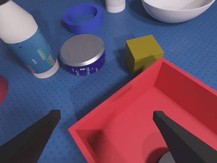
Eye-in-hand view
1. Determine the additional camera distance of the bowl at (x=177, y=0) over the bottle at (x=19, y=31). Answer in metres.
0.171
2. Determine the additional camera distance of the spot at (x=25, y=94) over the block at (x=142, y=53). Answer in metres.
0.032
3. Determine the additional camera distance of the spot at (x=97, y=29) over the spot at (x=145, y=111). Answer in metres.
0.130
